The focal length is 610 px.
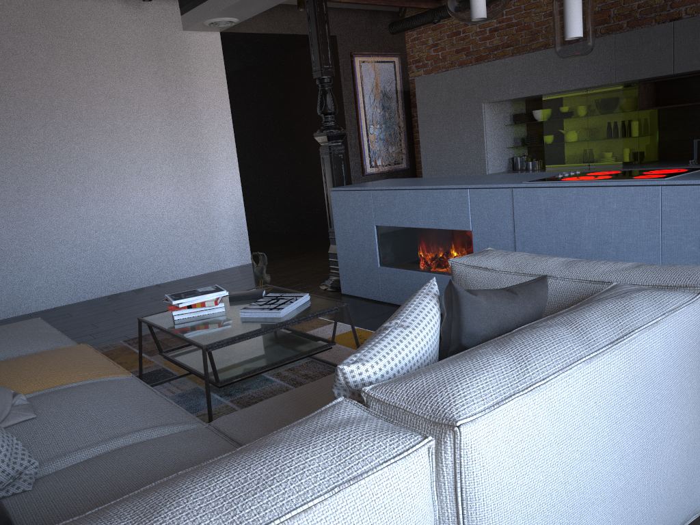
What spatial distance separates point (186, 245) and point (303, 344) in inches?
138

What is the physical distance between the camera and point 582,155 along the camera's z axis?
5780 millimetres

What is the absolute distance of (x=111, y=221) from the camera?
569 centimetres

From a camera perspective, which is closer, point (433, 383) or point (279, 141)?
point (433, 383)

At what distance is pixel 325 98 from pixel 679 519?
153 inches

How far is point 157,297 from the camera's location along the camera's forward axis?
5.43 meters

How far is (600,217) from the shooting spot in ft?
9.63

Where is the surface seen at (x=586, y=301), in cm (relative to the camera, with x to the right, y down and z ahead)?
(66, 10, 169)

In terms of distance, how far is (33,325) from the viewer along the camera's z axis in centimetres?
331

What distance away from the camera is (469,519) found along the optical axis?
109 centimetres

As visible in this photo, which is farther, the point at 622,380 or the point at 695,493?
the point at 695,493

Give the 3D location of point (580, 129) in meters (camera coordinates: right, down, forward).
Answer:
(2.18, -1.30, 5.74)

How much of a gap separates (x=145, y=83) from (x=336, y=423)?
5.47 metres

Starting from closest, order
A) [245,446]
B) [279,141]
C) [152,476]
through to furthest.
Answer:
1. [245,446]
2. [152,476]
3. [279,141]

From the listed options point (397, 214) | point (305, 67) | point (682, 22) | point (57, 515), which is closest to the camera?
point (57, 515)

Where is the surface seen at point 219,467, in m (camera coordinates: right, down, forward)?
(-0.21, 0.32, 0.96)

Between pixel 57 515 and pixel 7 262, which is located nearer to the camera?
pixel 57 515

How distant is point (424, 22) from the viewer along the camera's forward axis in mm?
7131

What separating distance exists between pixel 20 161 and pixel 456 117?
421 centimetres

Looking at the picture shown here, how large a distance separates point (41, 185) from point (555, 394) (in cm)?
522

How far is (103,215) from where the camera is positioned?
5642 mm

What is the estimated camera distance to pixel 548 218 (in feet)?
10.4

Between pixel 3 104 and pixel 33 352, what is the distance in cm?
319
